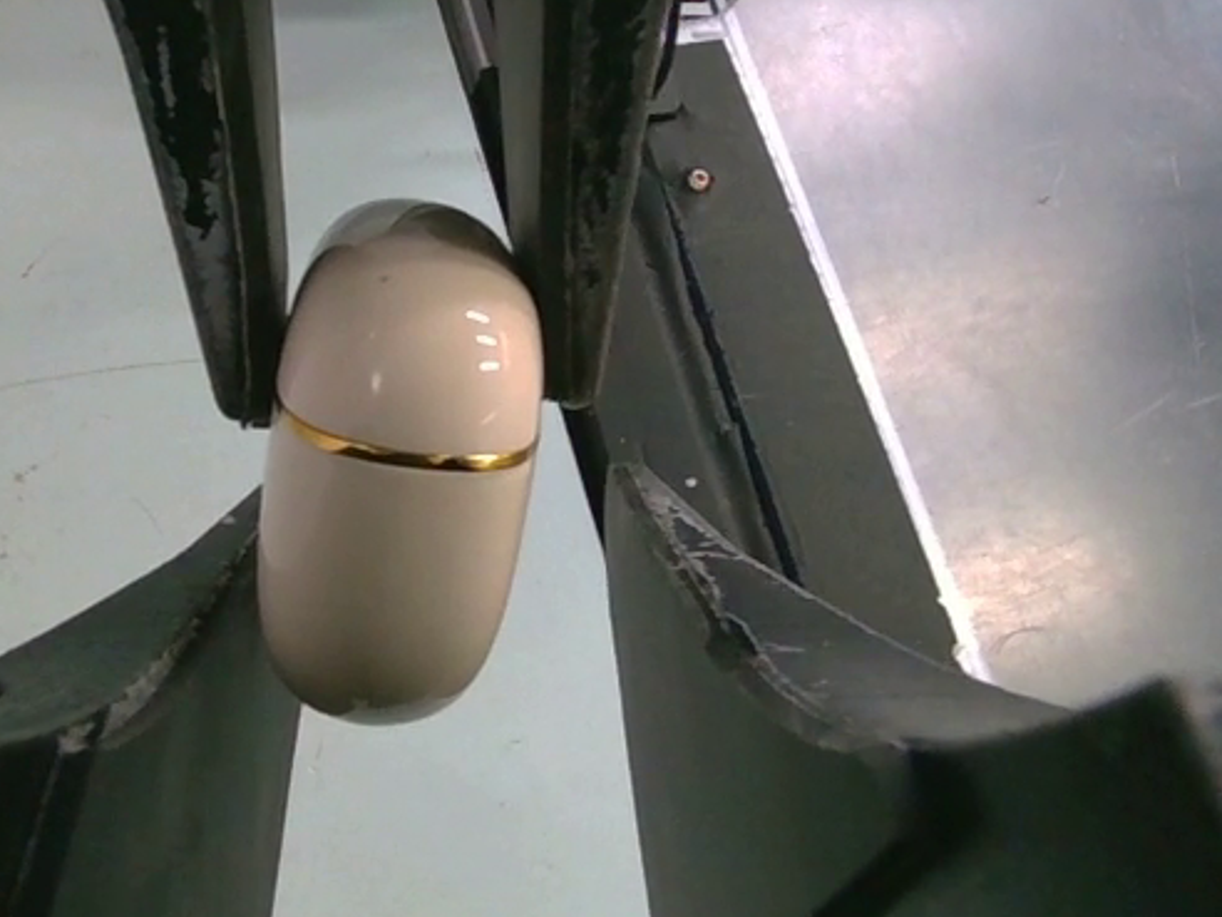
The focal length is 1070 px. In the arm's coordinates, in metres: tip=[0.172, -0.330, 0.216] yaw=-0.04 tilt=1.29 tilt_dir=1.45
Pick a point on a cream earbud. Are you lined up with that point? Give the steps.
Cream earbud: pixel (398, 478)
Spot straight below the gripper: (463, 493)
Gap right in the image ≈ -0.021 m
Gap up in the image ≈ -0.019 m
Image right, in the arm's axes = (cos(yaw), sin(yaw)) = (cos(-0.04), sin(-0.04)) = (0.999, -0.040)
Image up, in the arm's axes = (-sin(yaw), cos(yaw)) = (0.040, 0.999)
Move = gap right · image right + gap up · image up = -0.021 · (0.999, -0.040) + (-0.019) · (0.040, 0.999) = (-0.022, -0.018) m
Target = tip + move = (0.172, -0.330) + (-0.022, -0.018) = (0.150, -0.348) m
Length of the move = √((-0.022)² + (-0.018)²) = 0.028 m
Lined up (within 0.02 m)? 0.028 ≥ 0.02, so no
